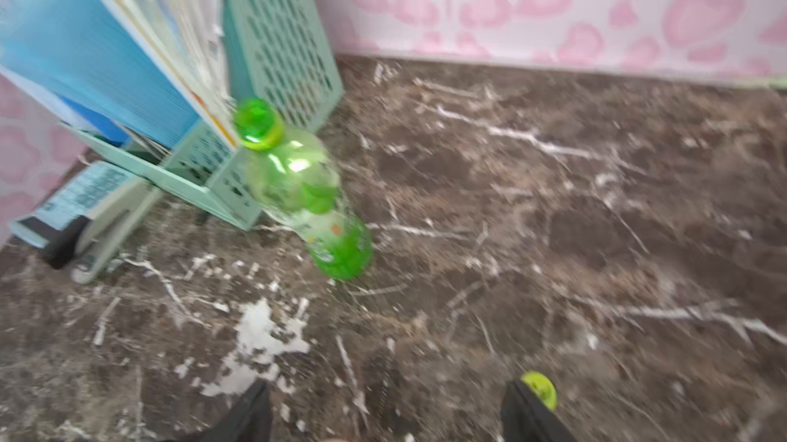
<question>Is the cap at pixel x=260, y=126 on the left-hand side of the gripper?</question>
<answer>yes</answer>
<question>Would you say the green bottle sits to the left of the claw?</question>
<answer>yes</answer>
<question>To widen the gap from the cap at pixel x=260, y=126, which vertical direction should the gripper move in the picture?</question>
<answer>down</answer>
